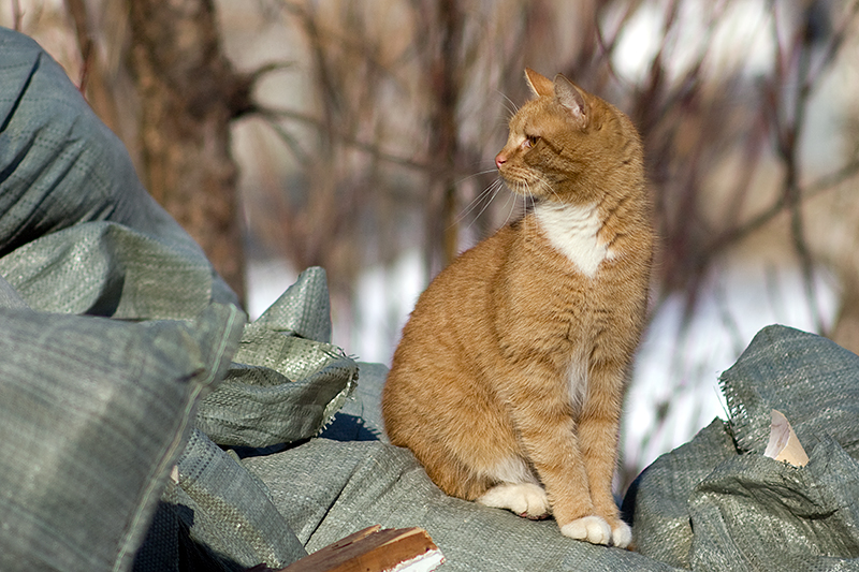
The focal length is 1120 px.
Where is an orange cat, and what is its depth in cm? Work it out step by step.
Pixel: (537, 327)
Endpoints: (498, 504), (585, 92)
Size in the image = √((585 − 498)² + (504 − 92)²) = 421 px
Real size ≈ 36.0 cm
Depth = focal length × real size / size in the image = 1120 × 36.0 / 421 = 95.8 cm
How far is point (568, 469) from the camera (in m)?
0.925
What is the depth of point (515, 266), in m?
0.957
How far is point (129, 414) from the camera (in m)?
0.586
